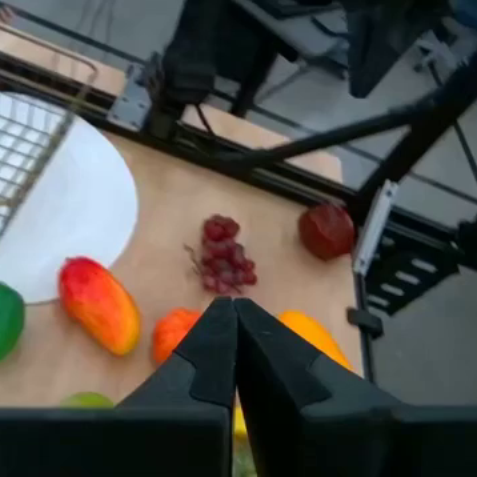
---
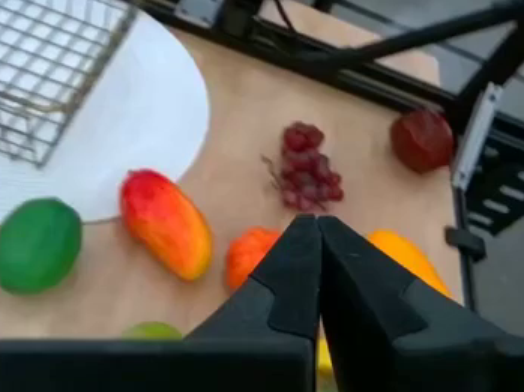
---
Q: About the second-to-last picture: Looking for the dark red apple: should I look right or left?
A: right
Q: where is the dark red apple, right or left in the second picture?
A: right
